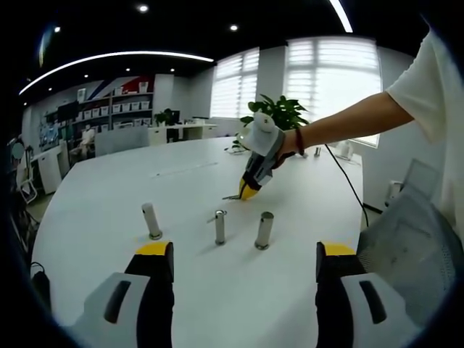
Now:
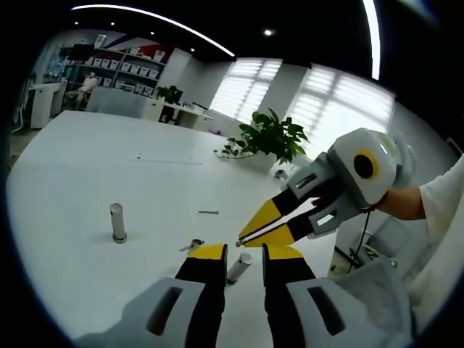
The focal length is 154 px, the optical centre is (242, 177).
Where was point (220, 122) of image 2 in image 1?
[225, 126]
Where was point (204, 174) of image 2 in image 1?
[220, 170]
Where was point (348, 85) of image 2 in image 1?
[328, 47]
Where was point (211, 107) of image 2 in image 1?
[211, 115]
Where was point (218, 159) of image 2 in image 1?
[231, 155]
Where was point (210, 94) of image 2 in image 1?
[206, 104]
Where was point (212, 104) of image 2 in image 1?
[211, 112]
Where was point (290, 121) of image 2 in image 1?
[284, 99]
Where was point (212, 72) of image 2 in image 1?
[199, 82]
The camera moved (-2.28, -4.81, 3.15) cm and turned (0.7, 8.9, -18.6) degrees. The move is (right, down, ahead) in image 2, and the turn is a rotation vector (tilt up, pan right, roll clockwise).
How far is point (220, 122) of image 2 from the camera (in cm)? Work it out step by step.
Same point in image 1: (225, 126)
Lens distortion: small
Corrected for the turn = (225, 126) rotated by (-0.7, -8.9, 18.6) degrees = (218, 120)
Shift in x = 218 - 220 = -2 px, too small to triangulate
Depth ≈ 373.3 cm
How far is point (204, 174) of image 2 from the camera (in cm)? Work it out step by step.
Same point in image 1: (220, 170)
Lens distortion: small
Corrected for the turn = (220, 170) rotated by (-0.7, -8.9, 18.6) degrees = (199, 161)
Shift in y = 161 - 174 = -13 px
Pixels from centre = 161 - 177 = -16 px
Depth = (focal length · move down - pixels from centre · move ahead) / shift = (154 · (-4.81) - (-16) · 3.15) / (-13) = (-740.74 - (-50.4)) / (-13) = -690.34 / (-13) = 53.1 cm
